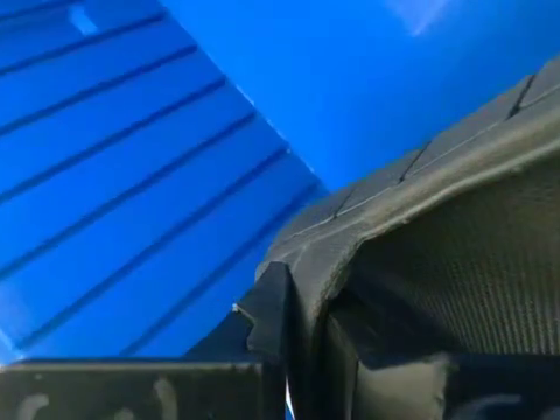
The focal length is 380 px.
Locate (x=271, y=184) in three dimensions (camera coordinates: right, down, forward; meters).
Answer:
(-0.006, -0.016, 0.241)

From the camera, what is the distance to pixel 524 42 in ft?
0.58

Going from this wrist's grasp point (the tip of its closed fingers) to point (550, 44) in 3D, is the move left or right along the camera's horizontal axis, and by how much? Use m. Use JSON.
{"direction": "right", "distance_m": 0.114}

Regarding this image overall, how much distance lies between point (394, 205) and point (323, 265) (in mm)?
20

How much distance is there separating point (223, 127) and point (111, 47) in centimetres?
8.4

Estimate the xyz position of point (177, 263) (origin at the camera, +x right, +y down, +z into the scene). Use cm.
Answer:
(-5.4, 2.8, 19.5)

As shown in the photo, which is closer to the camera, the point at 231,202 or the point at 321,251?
the point at 321,251

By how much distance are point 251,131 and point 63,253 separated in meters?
0.14

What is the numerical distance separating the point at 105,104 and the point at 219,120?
0.07 metres

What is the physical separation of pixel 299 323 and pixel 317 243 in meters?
0.02

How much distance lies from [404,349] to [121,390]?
0.144 feet

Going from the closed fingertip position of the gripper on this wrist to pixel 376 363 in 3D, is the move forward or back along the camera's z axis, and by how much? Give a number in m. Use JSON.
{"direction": "back", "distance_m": 0.054}

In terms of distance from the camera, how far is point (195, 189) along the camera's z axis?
0.21 meters

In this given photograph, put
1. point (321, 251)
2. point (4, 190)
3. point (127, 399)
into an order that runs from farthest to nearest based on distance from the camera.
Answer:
1. point (4, 190)
2. point (321, 251)
3. point (127, 399)

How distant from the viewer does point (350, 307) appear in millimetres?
76

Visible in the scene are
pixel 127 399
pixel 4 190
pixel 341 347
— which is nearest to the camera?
pixel 127 399

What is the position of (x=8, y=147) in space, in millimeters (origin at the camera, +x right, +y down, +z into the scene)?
(-136, -32, 181)

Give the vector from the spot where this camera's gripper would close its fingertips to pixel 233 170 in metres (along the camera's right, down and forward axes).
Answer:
(-0.032, -0.044, 0.122)

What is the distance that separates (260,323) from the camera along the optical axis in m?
0.07

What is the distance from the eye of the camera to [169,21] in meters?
0.26

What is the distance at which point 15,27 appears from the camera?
20.5 centimetres

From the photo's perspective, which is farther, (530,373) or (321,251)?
(321,251)

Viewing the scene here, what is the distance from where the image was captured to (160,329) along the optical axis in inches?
7.12

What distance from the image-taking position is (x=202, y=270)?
199 mm

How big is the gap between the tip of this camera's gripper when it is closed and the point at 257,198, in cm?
12.6

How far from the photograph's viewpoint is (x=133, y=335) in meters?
0.17

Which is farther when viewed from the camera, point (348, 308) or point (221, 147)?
point (221, 147)
